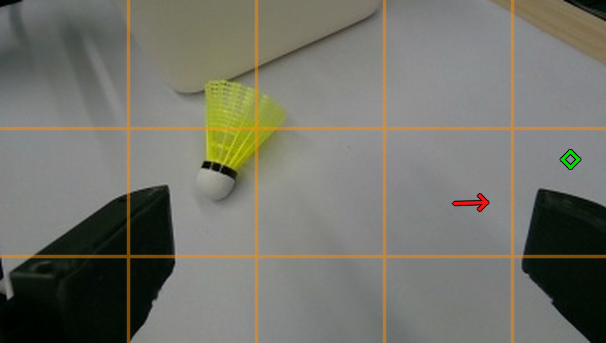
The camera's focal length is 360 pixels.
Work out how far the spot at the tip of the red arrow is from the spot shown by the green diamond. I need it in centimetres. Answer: 8.0 cm
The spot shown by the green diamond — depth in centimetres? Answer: 26.6 cm
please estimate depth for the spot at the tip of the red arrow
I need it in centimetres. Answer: 25.2 cm
